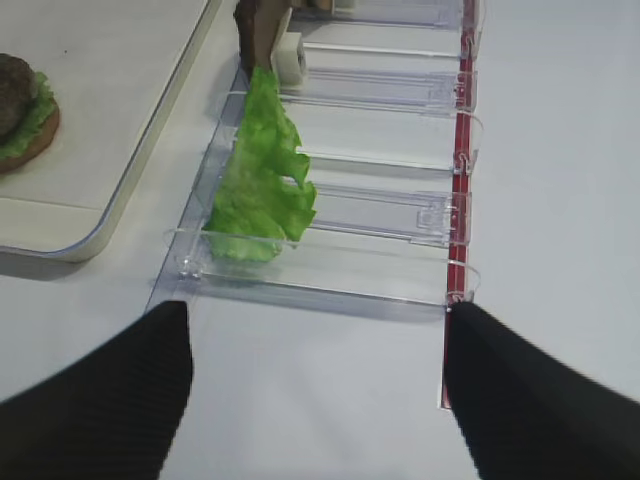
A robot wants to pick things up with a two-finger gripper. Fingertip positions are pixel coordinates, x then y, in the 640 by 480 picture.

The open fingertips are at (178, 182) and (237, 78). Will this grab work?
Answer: No

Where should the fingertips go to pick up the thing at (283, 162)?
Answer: [[225, 111], [336, 187]]

